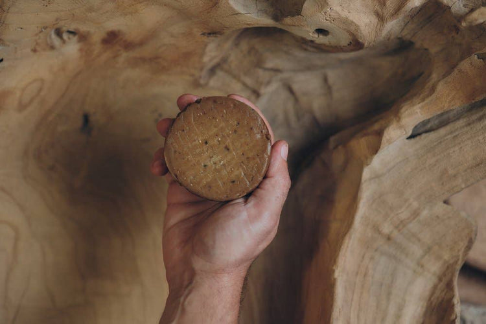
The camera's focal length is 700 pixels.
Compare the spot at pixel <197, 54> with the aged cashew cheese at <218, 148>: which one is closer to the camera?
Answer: The aged cashew cheese at <218, 148> is closer.
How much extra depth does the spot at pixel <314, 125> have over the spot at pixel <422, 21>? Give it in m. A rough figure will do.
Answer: About 0.11 meters further away.
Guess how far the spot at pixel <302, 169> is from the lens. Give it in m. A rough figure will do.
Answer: 0.74 meters, roughly.
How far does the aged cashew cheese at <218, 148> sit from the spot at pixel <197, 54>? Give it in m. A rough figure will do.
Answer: That's roughly 0.14 meters.
